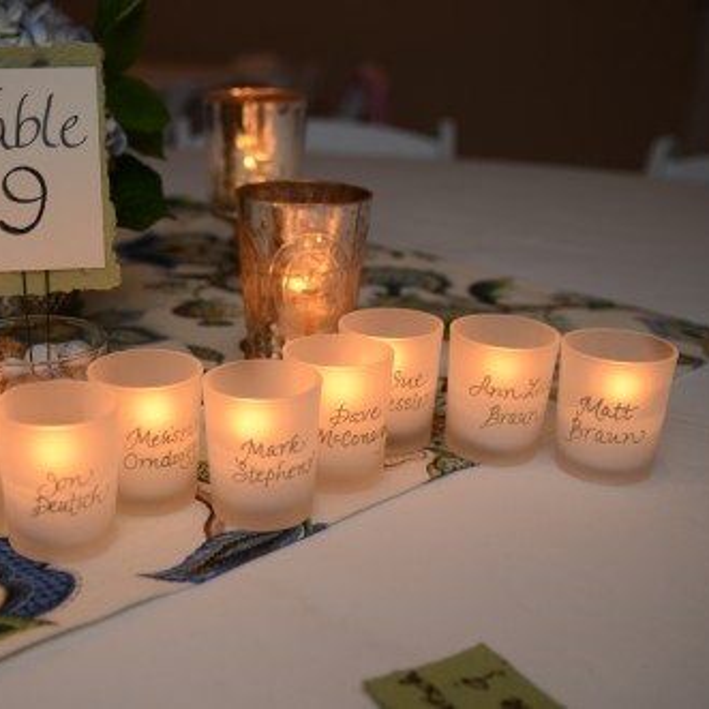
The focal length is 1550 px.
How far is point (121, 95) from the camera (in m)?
0.93
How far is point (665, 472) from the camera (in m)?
0.80
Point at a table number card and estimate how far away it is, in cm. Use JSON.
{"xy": [26, 168], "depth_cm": 79.7}
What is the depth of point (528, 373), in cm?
79.2
